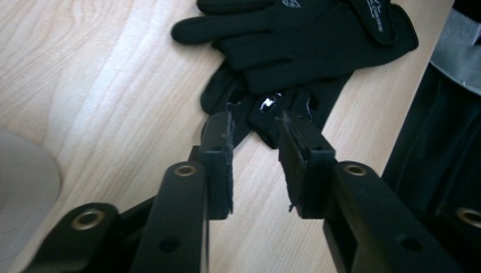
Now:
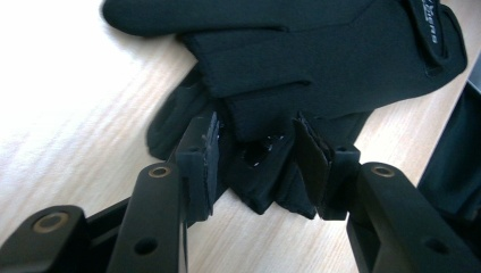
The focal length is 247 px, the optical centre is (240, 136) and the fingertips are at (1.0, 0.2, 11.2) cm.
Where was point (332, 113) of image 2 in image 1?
[309, 77]
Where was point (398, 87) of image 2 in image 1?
[355, 60]
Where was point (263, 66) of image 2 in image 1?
[262, 52]
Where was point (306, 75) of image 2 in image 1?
[289, 55]
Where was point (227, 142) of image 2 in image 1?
[247, 100]
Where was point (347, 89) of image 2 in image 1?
[317, 62]
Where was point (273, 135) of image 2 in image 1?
[275, 92]
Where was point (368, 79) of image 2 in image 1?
[332, 55]
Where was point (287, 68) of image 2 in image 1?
[276, 52]
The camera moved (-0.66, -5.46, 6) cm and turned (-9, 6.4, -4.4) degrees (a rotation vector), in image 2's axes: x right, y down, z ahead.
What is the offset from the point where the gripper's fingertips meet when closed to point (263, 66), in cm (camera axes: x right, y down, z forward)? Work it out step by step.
Same point in image 1: (262, 52)
Lens distortion: small
Without the rotation = (262, 52) rotated by (9, -6.4, 4.4) degrees = (243, 8)
Shift in y = 8 - 66 = -58 px
Pixels from centre = 8 - 136 = -128 px
Depth = (focal length * move down - pixels from centre * move ahead) / shift = (247 * (-5.46) - (-128) * 6) / (-58) = (-1348.62 - (-768)) / (-58) = -580.62 / (-58) = 10.0 cm
Right of the camera = (x - centre x) * depth / focal length = (263 - 240) * 10.0 / 247 = 0.9 cm
Down from the camera = (y - centre y) * depth / focal length = (66 - 136) * 10.0 / 247 = -2.8 cm
From the fingertips = (right, down, depth) - fingertips = (0.9, -2.8, 10.0) - (1.0, 0.2, 11.2) = (-0.1, -3.0, -1.2) cm
Between the fingers? no
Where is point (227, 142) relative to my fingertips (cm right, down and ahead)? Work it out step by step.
Same point in image 1: (247, 100)
Lens distortion: small
Without the rotation = (247, 100) rotated by (9, -6.4, 4.4) degrees = (223, 59)
Shift in y = 59 - 142 = -83 px
Pixels from centre = 59 - 136 = -77 px
Depth = (focal length * move down - pixels from centre * move ahead) / shift = (247 * (-5.46) - (-77) * 6) / (-83) = (-1348.62 - (-462)) / (-83) = -886.62 / (-83) = 10.7 cm
Right of the camera = (x - centre x) * depth / focal length = (227 - 240) * 10.7 / 247 = -0.6 cm
Down from the camera = (y - centre y) * depth / focal length = (142 - 136) * 10.7 / 247 = 0.3 cm
From the fingertips = (right, down, depth) - fingertips = (-0.6, 0.3, 10.7) - (1.0, 0.2, 11.2) = (-1.6, 0.1, -0.5) cm
Between the fingers? yes
